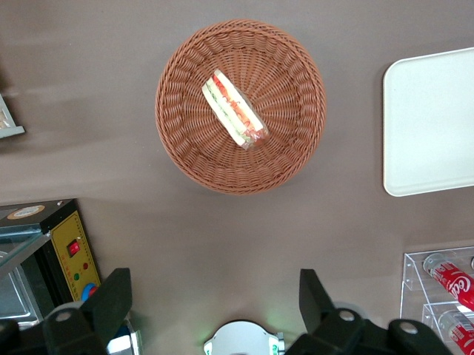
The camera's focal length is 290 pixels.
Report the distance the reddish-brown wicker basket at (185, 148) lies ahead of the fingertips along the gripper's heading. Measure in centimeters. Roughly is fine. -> Only counting the approach direction, the reddish-brown wicker basket is forward of the fingertip plane by 39 centimeters.
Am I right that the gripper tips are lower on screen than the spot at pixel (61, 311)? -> No.
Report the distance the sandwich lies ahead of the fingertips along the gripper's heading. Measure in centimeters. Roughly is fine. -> Only counting the approach direction, the sandwich is forward of the fingertip plane by 31 centimeters.
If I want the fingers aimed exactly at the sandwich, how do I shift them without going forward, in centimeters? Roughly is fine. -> Centering the claw on the sandwich means moving it 1 centimeter to the right and 12 centimeters up.
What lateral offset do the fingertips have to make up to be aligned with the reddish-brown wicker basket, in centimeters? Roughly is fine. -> The sideways correction needed to align the end effector with the reddish-brown wicker basket is 9 centimeters to the left.
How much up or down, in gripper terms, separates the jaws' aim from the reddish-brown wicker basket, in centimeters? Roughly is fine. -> In the end effector's frame, the reddish-brown wicker basket's up/down displacement from the approach line is 5 centimeters up.
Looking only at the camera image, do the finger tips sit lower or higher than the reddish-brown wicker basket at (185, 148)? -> In the camera image, the finger tips appear lower than the reddish-brown wicker basket at (185, 148).
